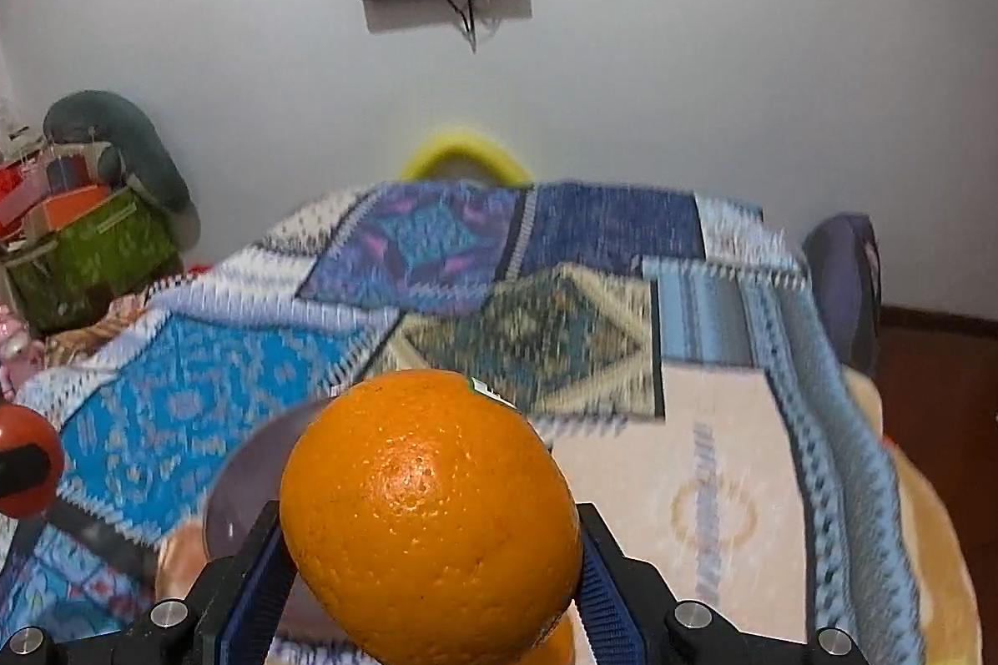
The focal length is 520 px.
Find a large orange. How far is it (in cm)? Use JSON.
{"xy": [430, 521], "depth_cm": 7.9}
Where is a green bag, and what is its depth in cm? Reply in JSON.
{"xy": [114, 250], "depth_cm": 132.6}
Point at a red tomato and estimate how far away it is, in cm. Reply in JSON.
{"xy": [7, 427], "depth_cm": 16.3}
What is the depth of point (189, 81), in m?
1.242
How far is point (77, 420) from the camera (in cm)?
37.3
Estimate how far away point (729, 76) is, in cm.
94.0
